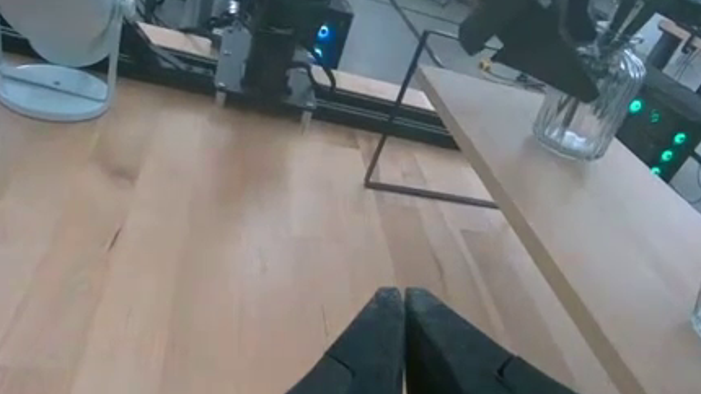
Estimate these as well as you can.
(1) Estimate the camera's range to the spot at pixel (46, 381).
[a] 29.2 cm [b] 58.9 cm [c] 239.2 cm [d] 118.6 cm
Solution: a
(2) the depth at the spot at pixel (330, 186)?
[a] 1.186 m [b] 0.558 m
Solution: b
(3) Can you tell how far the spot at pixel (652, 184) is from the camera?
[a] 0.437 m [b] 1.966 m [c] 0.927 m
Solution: a
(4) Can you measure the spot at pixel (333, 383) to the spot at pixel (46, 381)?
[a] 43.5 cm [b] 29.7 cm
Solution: b
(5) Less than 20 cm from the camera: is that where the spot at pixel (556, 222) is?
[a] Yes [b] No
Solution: b
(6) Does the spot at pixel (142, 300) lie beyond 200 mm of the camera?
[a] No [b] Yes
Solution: b
